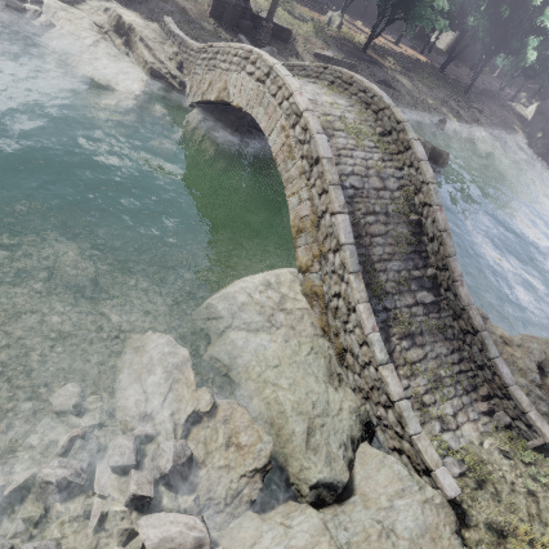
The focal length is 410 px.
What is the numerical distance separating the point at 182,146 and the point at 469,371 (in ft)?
41.1

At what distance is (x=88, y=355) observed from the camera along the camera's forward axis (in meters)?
8.50

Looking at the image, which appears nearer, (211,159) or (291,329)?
(291,329)

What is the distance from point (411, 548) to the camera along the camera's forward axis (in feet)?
23.0

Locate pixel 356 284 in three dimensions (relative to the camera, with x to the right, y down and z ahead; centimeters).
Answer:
(183, 22, 955)

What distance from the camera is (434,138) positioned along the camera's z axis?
100ft

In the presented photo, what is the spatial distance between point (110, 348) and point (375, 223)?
7.43 m

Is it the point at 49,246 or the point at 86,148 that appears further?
the point at 86,148

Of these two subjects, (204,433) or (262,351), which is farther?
(262,351)

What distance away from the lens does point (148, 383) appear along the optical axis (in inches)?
317

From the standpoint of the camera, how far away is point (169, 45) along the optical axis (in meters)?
17.2

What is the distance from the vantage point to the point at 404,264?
11.6 m

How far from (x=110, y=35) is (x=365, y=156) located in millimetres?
12589

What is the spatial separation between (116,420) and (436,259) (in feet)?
30.6

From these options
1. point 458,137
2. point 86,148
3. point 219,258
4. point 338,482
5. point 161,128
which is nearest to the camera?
point 338,482

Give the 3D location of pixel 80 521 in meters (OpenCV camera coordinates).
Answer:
(-2.86, 3.62, 5.90)

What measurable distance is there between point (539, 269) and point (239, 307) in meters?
20.7

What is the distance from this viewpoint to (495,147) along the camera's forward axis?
36.2 meters

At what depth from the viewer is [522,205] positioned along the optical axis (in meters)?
31.0

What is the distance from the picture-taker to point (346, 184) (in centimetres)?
1120

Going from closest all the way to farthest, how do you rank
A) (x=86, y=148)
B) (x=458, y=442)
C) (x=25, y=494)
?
(x=25, y=494) < (x=458, y=442) < (x=86, y=148)

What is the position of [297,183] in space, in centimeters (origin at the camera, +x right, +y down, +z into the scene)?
(56, -241, 1097)

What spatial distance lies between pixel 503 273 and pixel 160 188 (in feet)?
56.6
